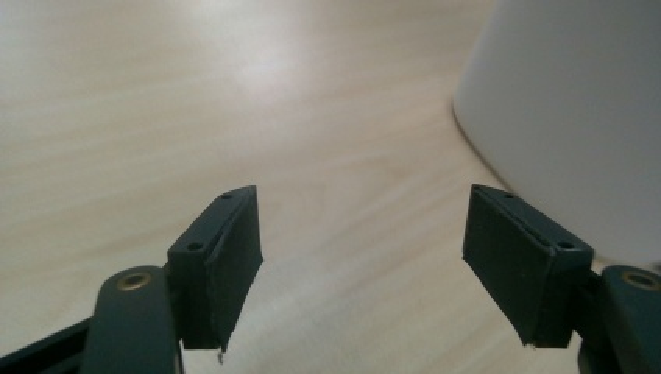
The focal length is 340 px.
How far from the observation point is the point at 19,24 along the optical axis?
254mm

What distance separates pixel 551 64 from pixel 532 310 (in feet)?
0.535

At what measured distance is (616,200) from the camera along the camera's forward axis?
0.578 ft

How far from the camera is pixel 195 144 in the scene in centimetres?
21.2

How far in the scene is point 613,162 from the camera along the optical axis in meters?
0.171

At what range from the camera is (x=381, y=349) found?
157 millimetres

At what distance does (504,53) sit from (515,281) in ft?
0.579

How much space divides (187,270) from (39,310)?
0.132m

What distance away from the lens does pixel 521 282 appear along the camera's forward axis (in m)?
0.075

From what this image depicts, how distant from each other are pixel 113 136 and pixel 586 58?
266 millimetres

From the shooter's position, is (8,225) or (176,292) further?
(8,225)

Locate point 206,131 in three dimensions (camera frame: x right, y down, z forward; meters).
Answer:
(-0.081, -0.036, 0.219)

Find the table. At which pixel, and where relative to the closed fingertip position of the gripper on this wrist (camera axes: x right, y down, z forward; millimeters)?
[194,94], offset (-106, -73, 123)

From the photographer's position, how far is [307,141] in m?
0.227

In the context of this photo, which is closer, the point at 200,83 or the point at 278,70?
the point at 200,83

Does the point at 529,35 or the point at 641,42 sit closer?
the point at 641,42

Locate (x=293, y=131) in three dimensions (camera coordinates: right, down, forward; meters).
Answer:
(-0.025, -0.038, 0.230)

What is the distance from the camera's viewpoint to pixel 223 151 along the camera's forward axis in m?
0.211
